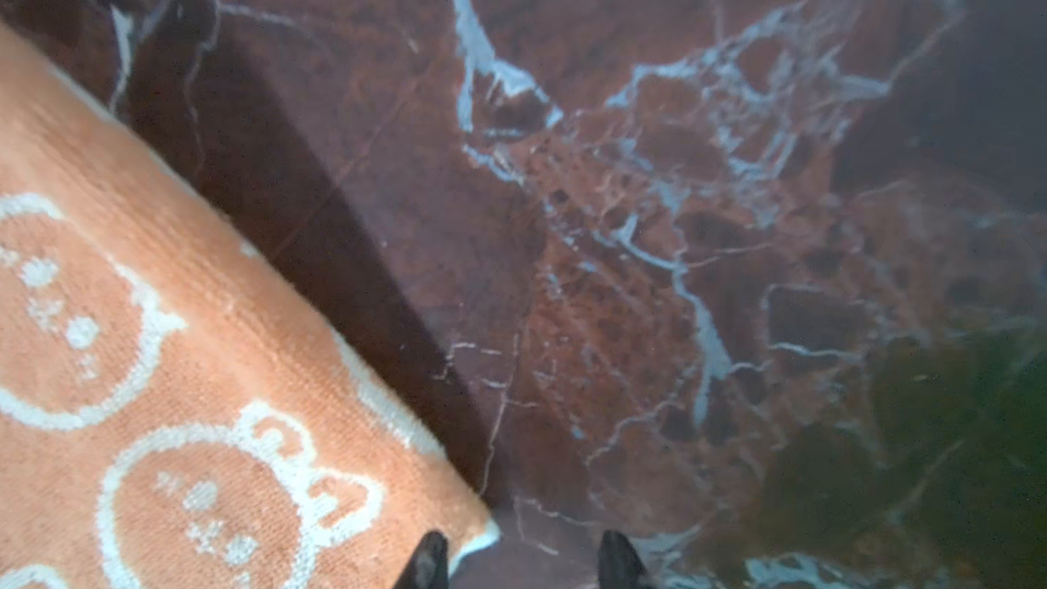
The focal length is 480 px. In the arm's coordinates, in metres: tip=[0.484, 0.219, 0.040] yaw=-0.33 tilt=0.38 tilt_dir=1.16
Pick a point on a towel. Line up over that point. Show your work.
Towel: pixel (149, 485)
Going straight down, the gripper lands at: (508, 484)
Offset right in the picture ≈ -0.084 m
Offset up in the picture ≈ 0.004 m
Picture right, in the arm's axes = (cos(yaw), sin(yaw)) = (cos(-0.33), sin(-0.33)) = (0.946, -0.324)
Picture up, in the arm's axes = (-sin(yaw), cos(yaw)) = (0.324, 0.946)
Move = offset right * picture right + offset up * picture up = -0.084 * (0.946, -0.324) + 0.004 * (0.324, 0.946) = (-0.078, 0.031) m
Target = tip + move = (0.484, 0.219) + (-0.078, 0.031) = (0.406, 0.250) m
Distance to move = sqrt((-0.078)^2 + 0.031^2) = 0.084 m
Lined up already (within 0.02 m)? 0.084 >= 0.02, so no
